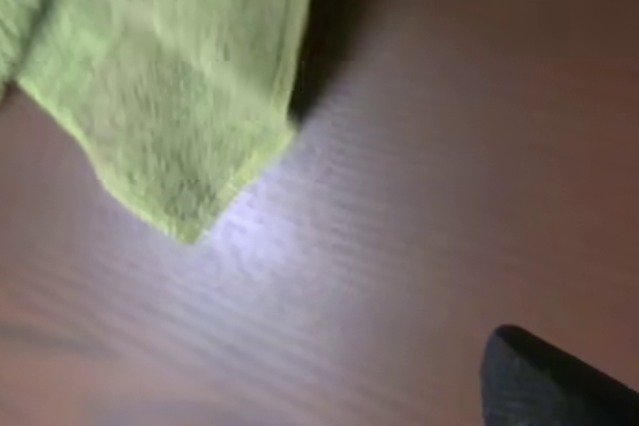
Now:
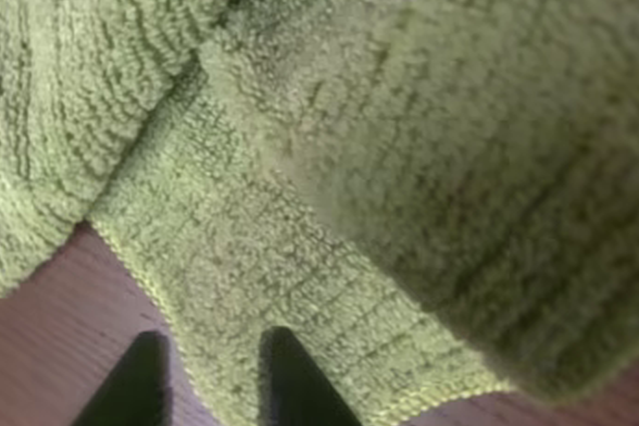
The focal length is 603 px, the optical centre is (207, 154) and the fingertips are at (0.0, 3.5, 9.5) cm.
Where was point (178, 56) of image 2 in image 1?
out of view
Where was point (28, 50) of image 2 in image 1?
out of view
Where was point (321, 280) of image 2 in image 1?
[178, 93]
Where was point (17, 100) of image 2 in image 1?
out of view
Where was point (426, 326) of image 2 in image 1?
[249, 115]
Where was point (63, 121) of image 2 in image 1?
out of view
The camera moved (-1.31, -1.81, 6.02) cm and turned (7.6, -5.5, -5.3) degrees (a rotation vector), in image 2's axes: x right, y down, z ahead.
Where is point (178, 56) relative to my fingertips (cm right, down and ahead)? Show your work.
Same point in image 1: out of view, so can't triangulate
Estimated depth ≈ 11.2 cm
Right of the camera = (x - centre x) * depth / focal length = (178 - 207) * 11.2 / 603 = -0.5 cm
Down from the camera = (y - centre y) * depth / focal length = (56 - 154) * 11.2 / 603 = -1.8 cm
Offset = (right, down, depth) - fingertips = (-0.5, -1.8, 11.2) - (0.0, 3.5, 9.5) = (-0.5, -5.3, 1.7) cm
Between the fingers? no
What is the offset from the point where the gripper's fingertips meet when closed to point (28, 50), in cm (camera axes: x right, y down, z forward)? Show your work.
Same point in image 1: out of view, so can't triangulate
Estimated depth ≈ 12.6 cm
Right of the camera = (x - centre x) * depth / focal length = (28 - 207) * 12.6 / 603 = -3.7 cm
Down from the camera = (y - centre y) * depth / focal length = (50 - 154) * 12.6 / 603 = -2.2 cm
Offset = (right, down, depth) - fingertips = (-3.7, -2.2, 12.6) - (0.0, 3.5, 9.5) = (-3.7, -5.7, 3.1) cm
Between the fingers? no
